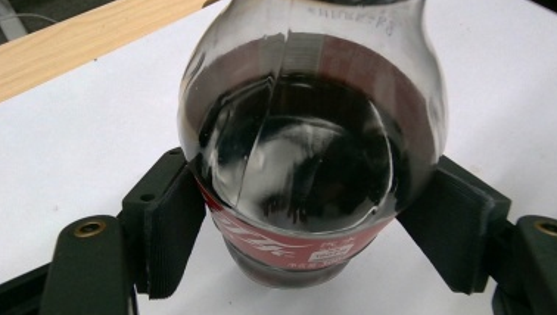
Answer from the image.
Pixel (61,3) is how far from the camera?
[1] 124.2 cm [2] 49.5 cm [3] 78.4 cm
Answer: 1
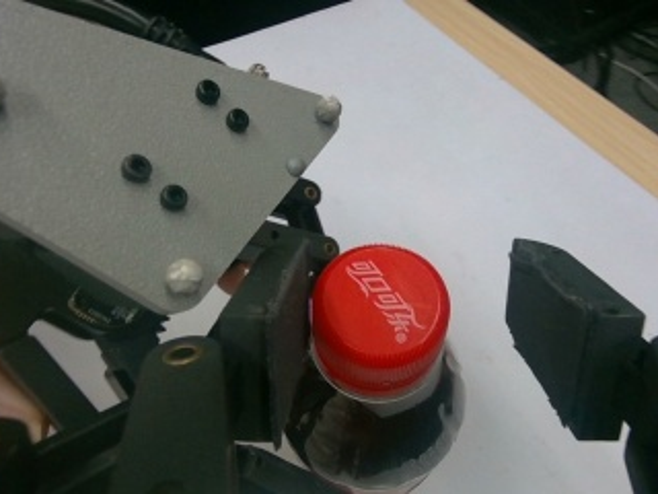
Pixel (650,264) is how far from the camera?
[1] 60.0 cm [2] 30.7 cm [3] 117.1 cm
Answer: 2
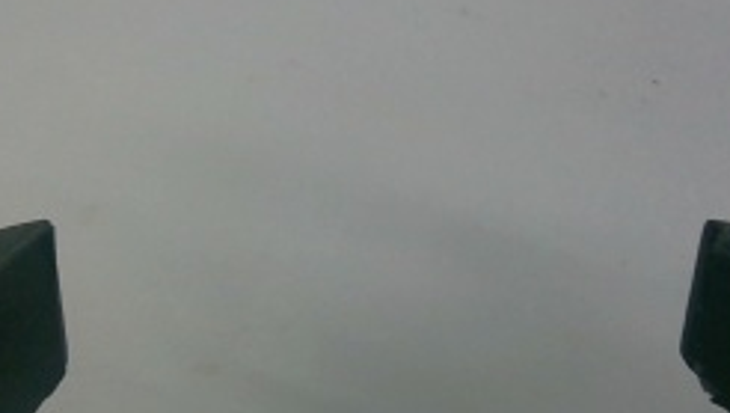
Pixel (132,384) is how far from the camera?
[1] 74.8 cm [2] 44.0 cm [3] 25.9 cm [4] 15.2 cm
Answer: 4
